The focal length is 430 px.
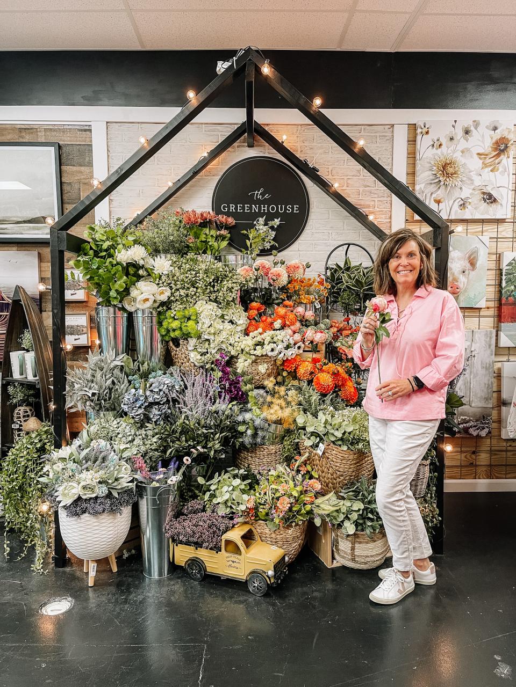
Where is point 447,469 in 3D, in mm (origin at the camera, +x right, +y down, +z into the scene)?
(1700, 1131, 3881)

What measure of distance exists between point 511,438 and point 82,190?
4.25 m

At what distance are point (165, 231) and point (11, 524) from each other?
7.43ft

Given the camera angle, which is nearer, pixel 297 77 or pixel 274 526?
pixel 274 526

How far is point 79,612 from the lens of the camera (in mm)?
2213

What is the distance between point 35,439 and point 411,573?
2480mm

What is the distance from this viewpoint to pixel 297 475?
267 centimetres

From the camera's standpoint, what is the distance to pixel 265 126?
12.2ft

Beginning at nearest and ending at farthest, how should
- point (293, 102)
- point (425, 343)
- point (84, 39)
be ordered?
point (425, 343), point (293, 102), point (84, 39)

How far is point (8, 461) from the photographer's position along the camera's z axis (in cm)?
285

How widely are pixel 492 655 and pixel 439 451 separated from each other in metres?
1.11

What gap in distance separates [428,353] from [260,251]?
1.93m

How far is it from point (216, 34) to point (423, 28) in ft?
5.35

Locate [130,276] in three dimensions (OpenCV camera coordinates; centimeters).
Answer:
(-86, -45, 293)

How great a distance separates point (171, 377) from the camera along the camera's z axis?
2.84 metres

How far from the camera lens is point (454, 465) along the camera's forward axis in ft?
12.7

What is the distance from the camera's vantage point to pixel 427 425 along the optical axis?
2225mm

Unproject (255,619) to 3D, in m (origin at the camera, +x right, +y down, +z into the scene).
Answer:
(-0.01, 1.37, 2.15)

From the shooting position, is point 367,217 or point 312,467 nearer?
point 312,467

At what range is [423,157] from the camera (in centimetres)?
370

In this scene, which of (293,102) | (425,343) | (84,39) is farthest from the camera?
(84,39)

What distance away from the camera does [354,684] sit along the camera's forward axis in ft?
5.76
